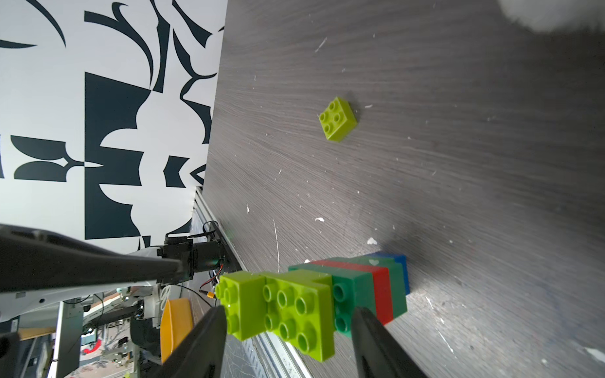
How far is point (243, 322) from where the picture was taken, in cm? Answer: About 12.4cm.
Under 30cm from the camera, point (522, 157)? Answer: Yes
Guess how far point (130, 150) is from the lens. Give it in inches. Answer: Close to 24.1in.
